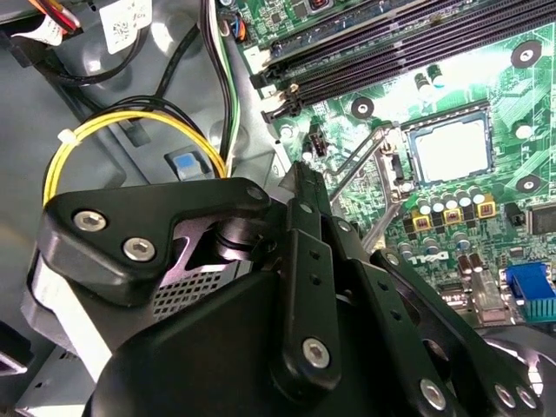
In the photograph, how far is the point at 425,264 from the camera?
24.7 centimetres

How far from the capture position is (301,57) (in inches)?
6.55

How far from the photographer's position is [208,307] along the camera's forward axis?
71 millimetres

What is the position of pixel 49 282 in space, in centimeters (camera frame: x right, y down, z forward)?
(-4.9, 1.6, 7.3)

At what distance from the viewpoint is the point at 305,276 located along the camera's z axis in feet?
0.271

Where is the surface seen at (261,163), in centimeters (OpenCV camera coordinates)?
(-0.9, -2.6, 21.3)

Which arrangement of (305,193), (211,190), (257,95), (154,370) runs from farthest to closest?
(257,95), (305,193), (211,190), (154,370)

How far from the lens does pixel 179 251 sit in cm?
9.7

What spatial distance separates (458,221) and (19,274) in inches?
9.32

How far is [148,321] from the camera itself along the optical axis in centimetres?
7.1

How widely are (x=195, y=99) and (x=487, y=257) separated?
21.9cm

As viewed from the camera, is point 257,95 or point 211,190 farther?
point 257,95

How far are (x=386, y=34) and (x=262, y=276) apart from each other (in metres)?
0.132

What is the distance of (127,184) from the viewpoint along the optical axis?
0.236m

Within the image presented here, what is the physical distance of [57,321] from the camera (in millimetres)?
80

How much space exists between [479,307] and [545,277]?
4.5cm

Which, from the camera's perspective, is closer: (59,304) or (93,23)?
(59,304)

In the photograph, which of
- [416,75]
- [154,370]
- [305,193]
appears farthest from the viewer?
[416,75]

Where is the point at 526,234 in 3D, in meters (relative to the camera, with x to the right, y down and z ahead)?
(0.159, 0.018, 0.217)

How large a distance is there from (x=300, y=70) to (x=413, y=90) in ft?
0.191

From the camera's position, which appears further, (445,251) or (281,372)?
(445,251)

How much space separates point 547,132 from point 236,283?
18.5 cm

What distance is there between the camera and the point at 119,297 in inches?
2.75
